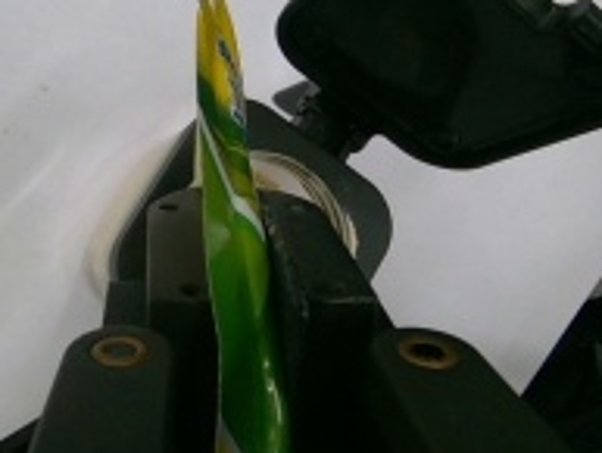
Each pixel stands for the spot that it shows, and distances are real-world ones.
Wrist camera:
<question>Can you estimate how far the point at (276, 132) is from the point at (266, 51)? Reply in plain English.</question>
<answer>About 101 mm apart.</answer>
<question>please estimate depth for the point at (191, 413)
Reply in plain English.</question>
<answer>82 mm from the camera.</answer>
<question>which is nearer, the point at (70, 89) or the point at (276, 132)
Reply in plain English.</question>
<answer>The point at (276, 132) is closer to the camera.</answer>
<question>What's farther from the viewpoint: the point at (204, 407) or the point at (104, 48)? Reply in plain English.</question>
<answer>The point at (104, 48), it's more distant.</answer>
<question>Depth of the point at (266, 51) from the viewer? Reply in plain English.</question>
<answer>It's about 299 mm away.</answer>
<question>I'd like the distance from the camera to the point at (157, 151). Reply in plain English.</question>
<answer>Estimated at 276 mm.</answer>
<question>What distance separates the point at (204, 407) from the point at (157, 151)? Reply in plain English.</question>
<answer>It comes to 206 mm.</answer>
